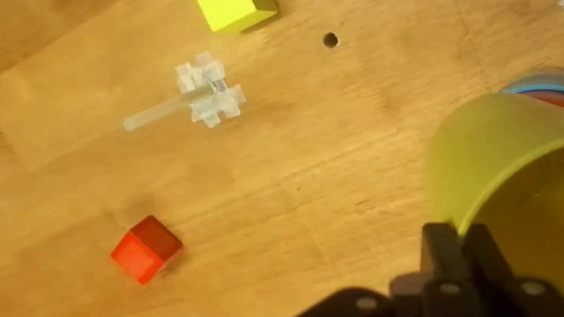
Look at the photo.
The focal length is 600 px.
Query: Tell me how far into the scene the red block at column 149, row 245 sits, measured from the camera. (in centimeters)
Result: approximately 46.4 centimeters
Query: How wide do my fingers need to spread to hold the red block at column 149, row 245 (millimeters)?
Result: approximately 46 millimeters
